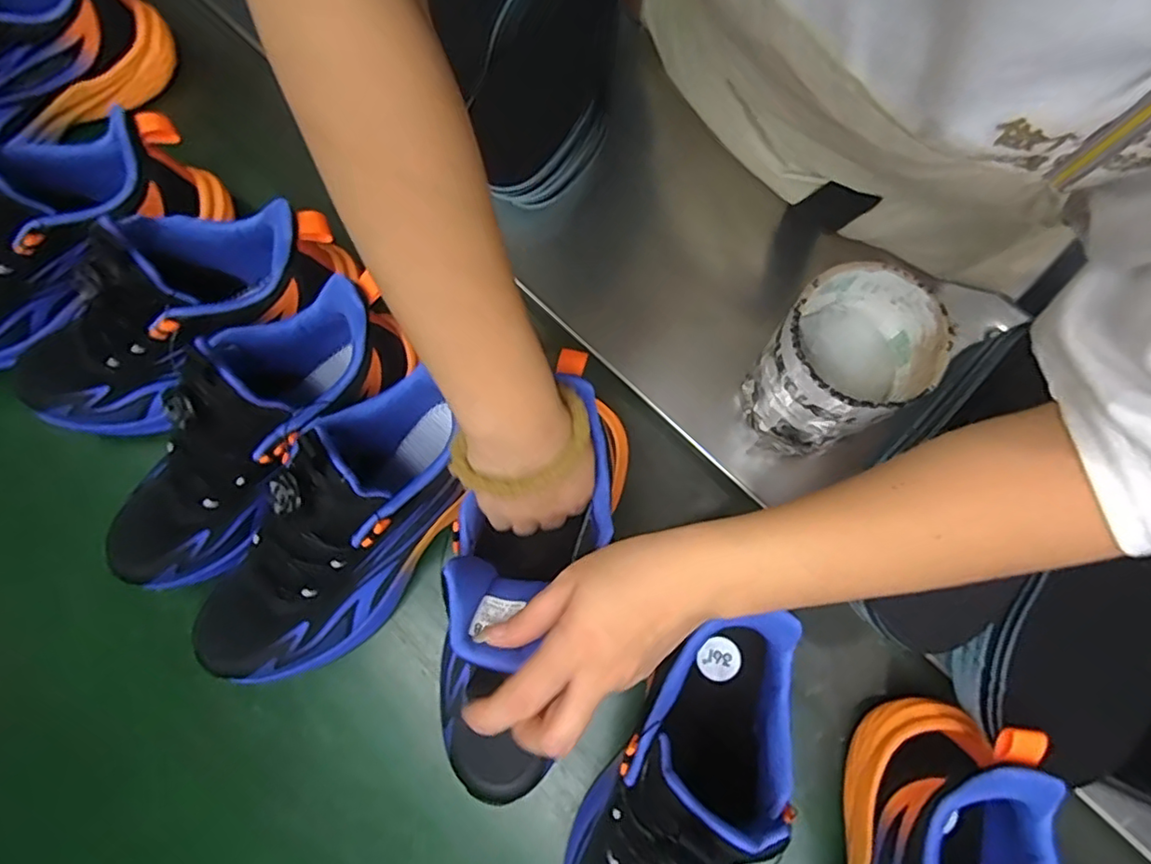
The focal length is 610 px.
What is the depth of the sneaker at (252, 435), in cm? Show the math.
Edges: (358, 290), (109, 568)
Actual size parallel to the image plane ≈ 24.4 cm
Size in the image = sqrt((358 - 109)^2 + (568 - 290)^2) = 373 px
Depth = focal length * actual size / size in the image = 610 * 24.4 / 373 = 39.9 cm
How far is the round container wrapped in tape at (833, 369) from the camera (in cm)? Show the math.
Edges: (743, 419), (935, 294)
Actual size parallel to the image plane ≈ 14.0 cm
Size in the image = sqrt((935 - 743)^2 + (419 - 294)^2) = 229 px
Depth = focal length * actual size / size in the image = 610 * 14.0 / 229 = 37.3 cm
